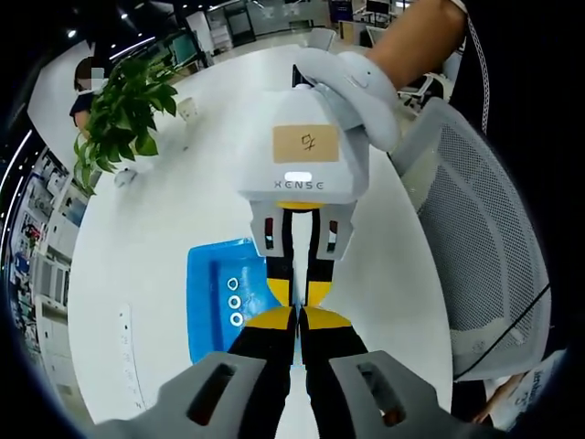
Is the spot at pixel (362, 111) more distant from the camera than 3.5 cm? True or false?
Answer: true
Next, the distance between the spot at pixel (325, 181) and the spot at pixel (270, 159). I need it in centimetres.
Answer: 2.3
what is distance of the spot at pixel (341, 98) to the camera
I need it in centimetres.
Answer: 6.7
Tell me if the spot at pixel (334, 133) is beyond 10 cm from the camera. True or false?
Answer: false
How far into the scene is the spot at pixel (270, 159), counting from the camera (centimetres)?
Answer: 7.2
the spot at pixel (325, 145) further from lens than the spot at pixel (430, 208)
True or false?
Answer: false
